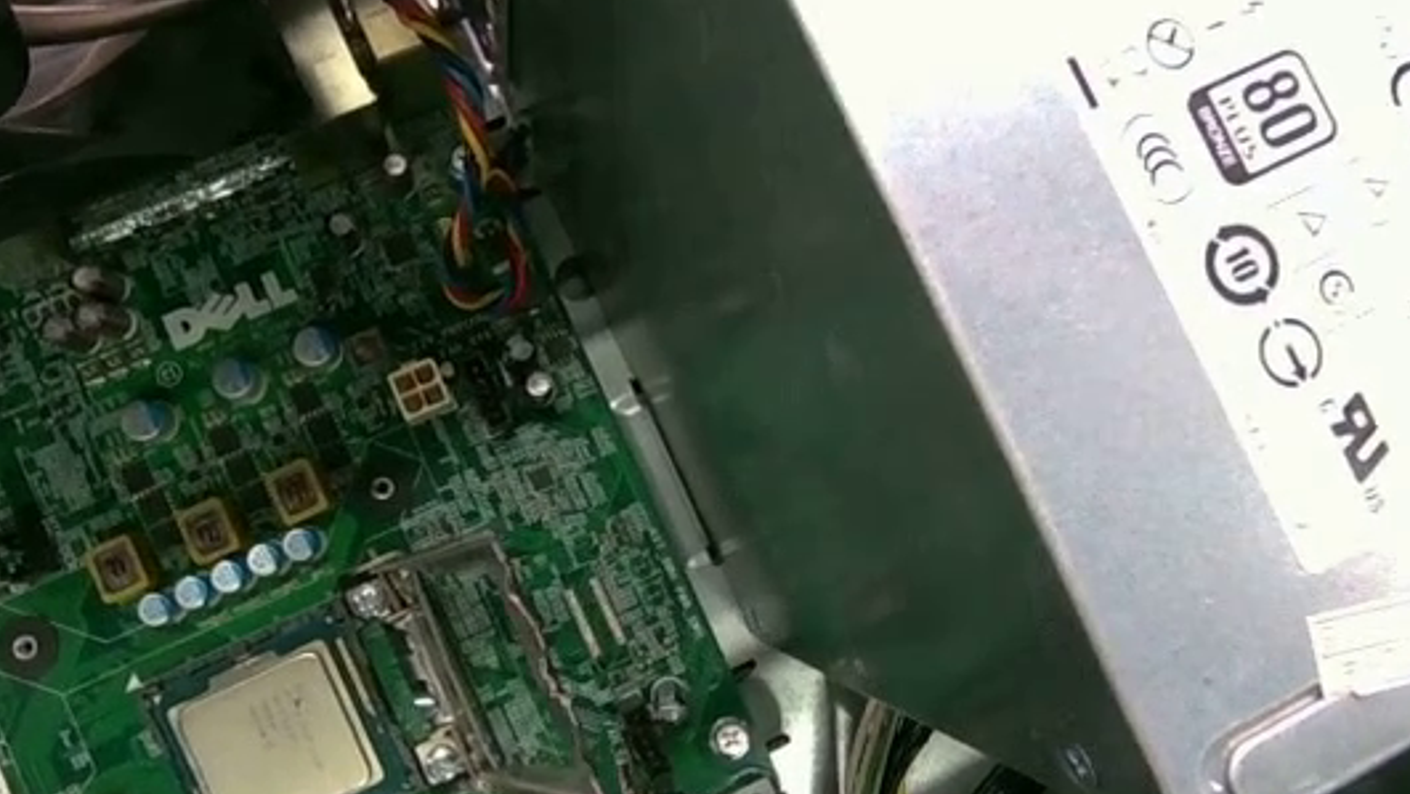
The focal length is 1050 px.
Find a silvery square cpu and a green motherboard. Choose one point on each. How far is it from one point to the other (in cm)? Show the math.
Silvery square cpu: pixel (266, 742), depth ≈ 20.2 cm
Green motherboard: pixel (25, 646), depth ≈ 20.4 cm
Gap in the image plane ≈ 5.2 cm
Depth gap = 20.4 - 20.2 = 0.2 cm
Total distance = √(gap in the image plane² + depth gap²) = √(5.2² + 0.2²) = 5.2 cm
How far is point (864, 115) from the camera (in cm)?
8.4
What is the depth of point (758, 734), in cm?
21.9
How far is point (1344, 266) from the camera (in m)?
0.09
